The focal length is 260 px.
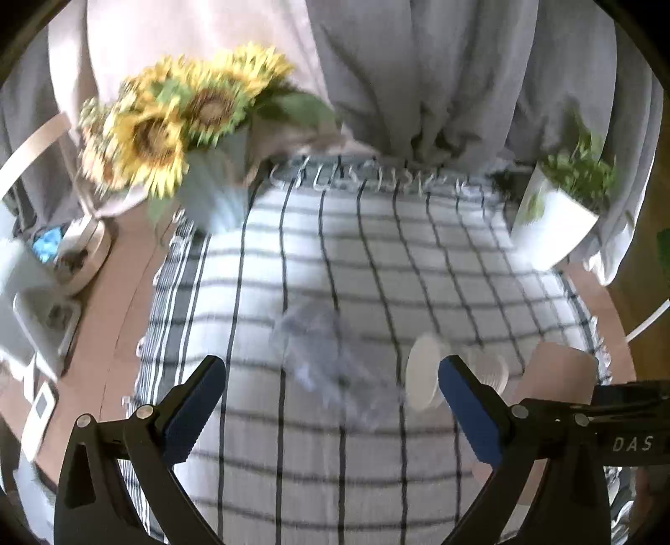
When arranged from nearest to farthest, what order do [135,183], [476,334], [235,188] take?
1. [135,183]
2. [476,334]
3. [235,188]

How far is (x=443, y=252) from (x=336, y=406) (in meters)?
0.269

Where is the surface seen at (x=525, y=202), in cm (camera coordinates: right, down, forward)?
(33.0, -14.0, 33.2)

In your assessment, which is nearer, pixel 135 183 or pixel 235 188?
pixel 135 183

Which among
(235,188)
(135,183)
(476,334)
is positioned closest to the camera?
(135,183)

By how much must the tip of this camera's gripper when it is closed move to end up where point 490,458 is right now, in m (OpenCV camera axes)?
(0.049, 0.019, -0.075)

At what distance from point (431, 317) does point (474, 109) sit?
334mm

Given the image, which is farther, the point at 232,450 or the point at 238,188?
the point at 238,188

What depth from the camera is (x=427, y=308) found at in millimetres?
307

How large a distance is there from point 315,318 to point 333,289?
47mm

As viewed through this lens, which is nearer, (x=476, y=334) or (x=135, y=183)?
(x=135, y=183)

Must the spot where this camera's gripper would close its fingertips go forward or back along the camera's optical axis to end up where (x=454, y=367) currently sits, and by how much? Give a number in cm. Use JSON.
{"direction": "back", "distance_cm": 3.7}

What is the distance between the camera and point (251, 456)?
202 millimetres

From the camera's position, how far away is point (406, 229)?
1.272 ft

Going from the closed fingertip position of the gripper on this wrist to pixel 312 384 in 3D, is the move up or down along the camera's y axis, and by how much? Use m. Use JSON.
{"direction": "down", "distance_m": 0.067}

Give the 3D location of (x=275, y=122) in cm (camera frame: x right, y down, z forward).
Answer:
(-9.2, -26.2, 34.9)

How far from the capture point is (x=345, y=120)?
41.9 centimetres

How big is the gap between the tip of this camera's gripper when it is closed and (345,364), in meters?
0.143

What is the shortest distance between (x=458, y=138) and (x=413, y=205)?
154mm

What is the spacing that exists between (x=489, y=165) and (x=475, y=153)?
0.272 feet

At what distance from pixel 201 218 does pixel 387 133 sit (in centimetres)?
34.4

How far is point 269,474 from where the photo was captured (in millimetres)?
193

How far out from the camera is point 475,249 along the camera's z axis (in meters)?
0.372

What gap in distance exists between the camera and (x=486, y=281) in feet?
1.096

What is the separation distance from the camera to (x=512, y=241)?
38.9 centimetres

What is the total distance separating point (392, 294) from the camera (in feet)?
1.044

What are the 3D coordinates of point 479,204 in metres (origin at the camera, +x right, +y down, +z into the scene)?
(0.294, -0.159, 0.437)
